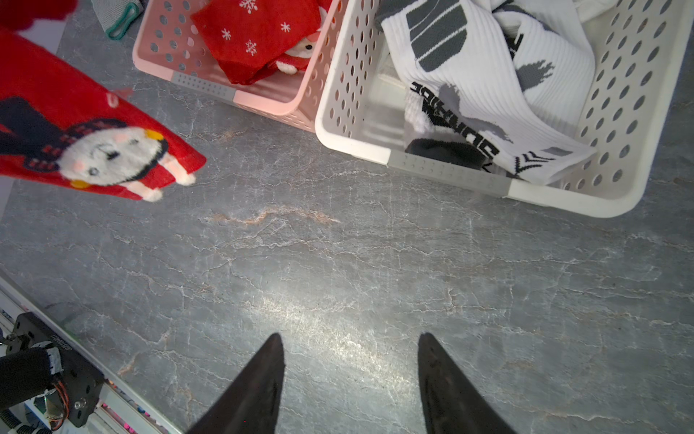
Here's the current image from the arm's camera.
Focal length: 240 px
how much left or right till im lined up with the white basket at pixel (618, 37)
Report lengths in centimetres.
21.1 centimetres to the right, approximately.
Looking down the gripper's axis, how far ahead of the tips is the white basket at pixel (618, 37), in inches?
Around 6.6 inches to go.
